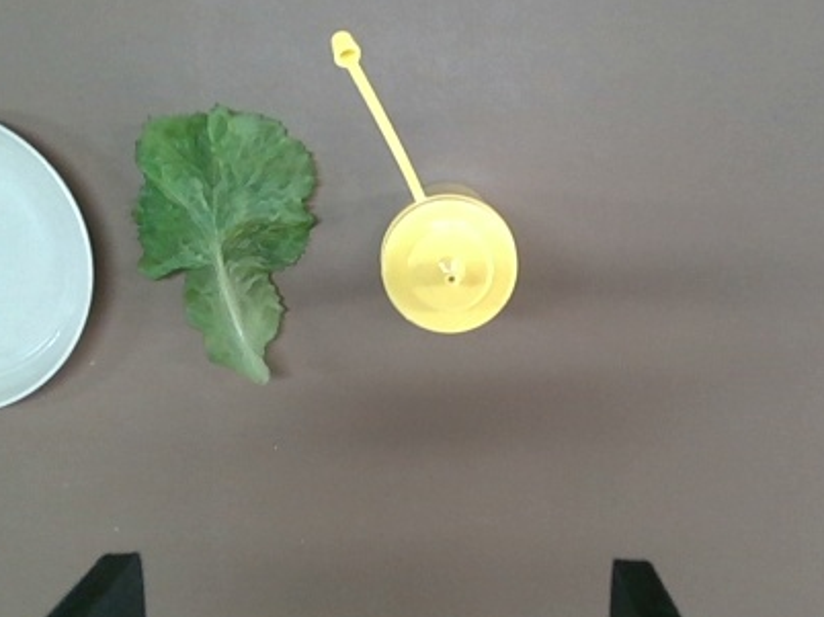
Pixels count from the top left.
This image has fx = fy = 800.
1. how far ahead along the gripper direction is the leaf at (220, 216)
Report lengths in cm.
34.8
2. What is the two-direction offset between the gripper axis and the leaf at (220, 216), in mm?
123 left; 67 up
